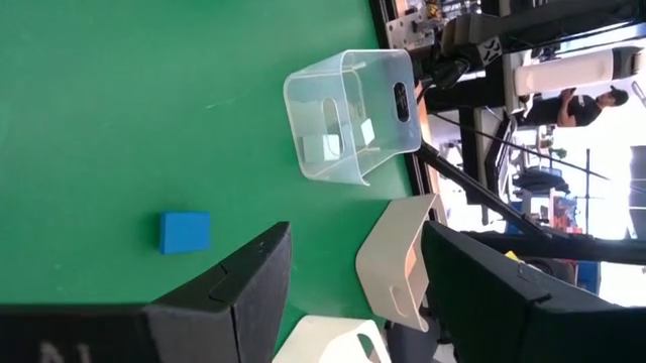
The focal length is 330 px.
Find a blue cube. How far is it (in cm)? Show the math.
Pixel: (186, 231)
Opposite edges: (158, 232), (209, 232)
Size in the image = 209 − 158 = 51 px
Real size ≈ 3.6 cm
Depth = focal length × real size / size in the image = 330 × 3.6 / 51 = 23.3 cm
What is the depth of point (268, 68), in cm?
33.5
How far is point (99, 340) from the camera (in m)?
0.04
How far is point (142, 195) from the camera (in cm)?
23.3
